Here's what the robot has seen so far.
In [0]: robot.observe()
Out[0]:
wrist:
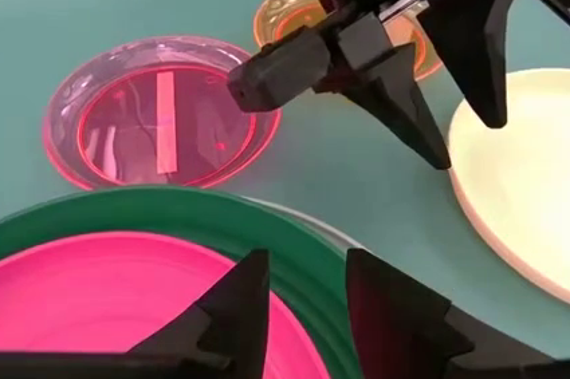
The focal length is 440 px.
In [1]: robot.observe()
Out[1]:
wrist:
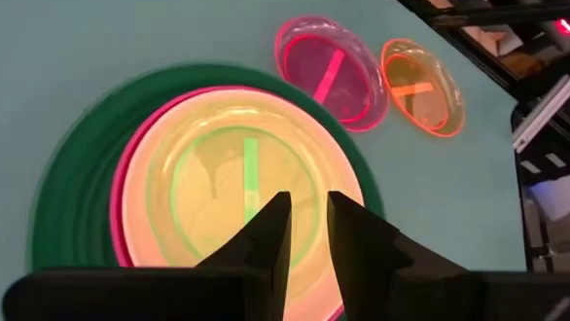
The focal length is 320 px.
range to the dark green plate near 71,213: 0.175 metres
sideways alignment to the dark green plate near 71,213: left by 0.126 metres
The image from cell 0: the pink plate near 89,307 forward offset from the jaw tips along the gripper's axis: 0.063 metres
